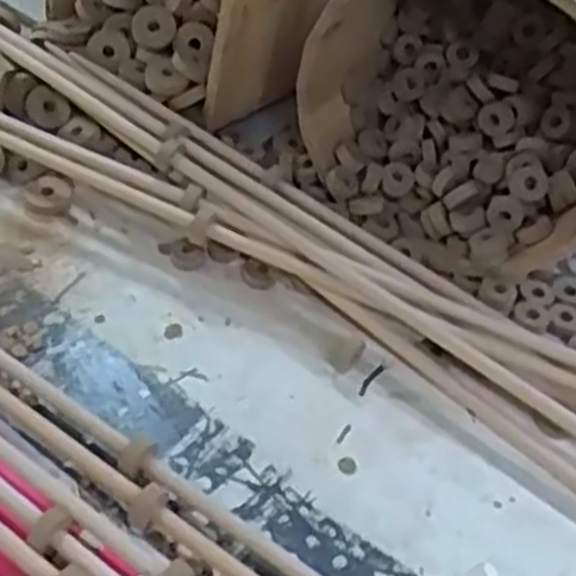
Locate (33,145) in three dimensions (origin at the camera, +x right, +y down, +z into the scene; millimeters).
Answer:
(-188, -105, 643)

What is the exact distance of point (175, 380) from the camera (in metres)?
0.56

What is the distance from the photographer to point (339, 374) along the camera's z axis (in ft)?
1.90

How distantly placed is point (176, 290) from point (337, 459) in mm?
162

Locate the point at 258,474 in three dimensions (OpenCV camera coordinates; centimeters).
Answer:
(-1.7, 10.7, 52.2)

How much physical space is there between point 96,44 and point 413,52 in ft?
0.82

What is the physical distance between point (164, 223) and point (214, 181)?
4.8cm

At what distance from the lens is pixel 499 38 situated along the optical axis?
0.68m

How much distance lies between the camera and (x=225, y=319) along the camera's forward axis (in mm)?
599

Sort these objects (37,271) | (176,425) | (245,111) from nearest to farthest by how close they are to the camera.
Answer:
(176,425) < (37,271) < (245,111)

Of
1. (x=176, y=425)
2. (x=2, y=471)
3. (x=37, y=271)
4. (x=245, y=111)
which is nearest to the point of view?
(x=2, y=471)

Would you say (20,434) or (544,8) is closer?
(20,434)

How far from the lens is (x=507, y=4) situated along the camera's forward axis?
66.6 cm

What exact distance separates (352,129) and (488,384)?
22.0cm

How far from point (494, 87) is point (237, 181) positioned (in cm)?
20.4

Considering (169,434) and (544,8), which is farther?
(544,8)

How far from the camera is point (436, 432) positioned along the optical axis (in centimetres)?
56.4

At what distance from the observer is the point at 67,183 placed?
0.65 metres

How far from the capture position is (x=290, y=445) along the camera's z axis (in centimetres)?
53.7

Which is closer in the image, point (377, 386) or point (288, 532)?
point (288, 532)

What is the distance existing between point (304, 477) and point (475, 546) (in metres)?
0.10

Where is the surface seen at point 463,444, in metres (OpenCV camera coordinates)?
(0.107, 0.096, 0.562)

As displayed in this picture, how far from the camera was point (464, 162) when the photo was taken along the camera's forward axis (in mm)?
670
